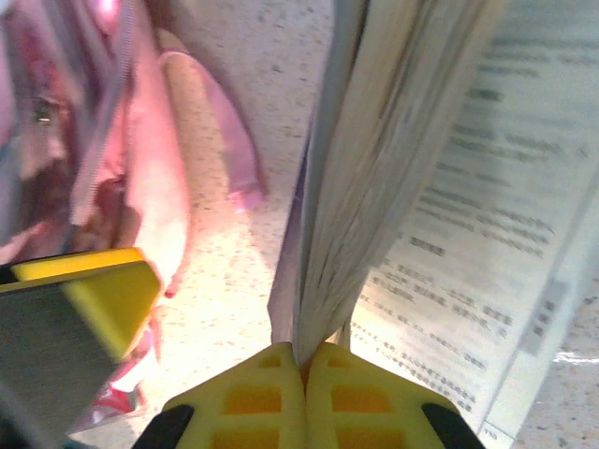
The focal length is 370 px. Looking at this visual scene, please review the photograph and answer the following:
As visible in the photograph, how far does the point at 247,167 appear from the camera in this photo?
22.2cm

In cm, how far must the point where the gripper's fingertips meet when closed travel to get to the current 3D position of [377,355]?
10.6

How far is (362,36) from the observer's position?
2.90 inches

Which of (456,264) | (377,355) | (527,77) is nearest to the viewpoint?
(527,77)

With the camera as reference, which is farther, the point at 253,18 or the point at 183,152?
the point at 183,152

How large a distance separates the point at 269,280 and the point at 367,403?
16.4cm

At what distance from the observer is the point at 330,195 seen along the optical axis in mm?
82

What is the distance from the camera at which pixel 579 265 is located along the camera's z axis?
140 mm

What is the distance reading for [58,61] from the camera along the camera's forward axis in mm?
222

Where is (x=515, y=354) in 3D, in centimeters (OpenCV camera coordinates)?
(9.1, 5.4, 15.5)

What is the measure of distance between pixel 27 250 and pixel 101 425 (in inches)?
10.04

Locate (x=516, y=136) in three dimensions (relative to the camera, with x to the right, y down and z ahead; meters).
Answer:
(0.085, -0.037, 0.144)

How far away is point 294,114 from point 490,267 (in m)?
0.127

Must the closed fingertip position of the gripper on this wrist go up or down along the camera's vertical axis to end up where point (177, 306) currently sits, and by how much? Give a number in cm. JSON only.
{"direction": "down", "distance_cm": 2.8}

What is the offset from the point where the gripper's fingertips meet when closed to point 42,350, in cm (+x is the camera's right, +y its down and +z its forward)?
(-8.5, 0.5, 2.4)

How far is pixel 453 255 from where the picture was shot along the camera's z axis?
16.3cm

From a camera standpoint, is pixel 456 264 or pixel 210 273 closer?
pixel 456 264

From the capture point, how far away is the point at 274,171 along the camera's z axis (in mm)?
219

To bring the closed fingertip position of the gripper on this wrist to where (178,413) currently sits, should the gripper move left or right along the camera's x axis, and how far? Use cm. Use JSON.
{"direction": "left", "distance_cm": 2.2}

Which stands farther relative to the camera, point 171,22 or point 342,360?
point 171,22

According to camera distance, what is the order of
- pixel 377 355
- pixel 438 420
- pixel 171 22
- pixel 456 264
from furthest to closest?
pixel 171 22 → pixel 377 355 → pixel 456 264 → pixel 438 420

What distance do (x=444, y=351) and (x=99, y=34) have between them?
0.268 m

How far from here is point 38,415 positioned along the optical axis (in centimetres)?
11.6

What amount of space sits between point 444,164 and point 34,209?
24.3 cm

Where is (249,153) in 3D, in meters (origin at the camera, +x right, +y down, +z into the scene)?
(-0.031, -0.045, 0.222)

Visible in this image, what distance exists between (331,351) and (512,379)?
0.383ft

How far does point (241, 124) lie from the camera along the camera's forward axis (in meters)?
0.222
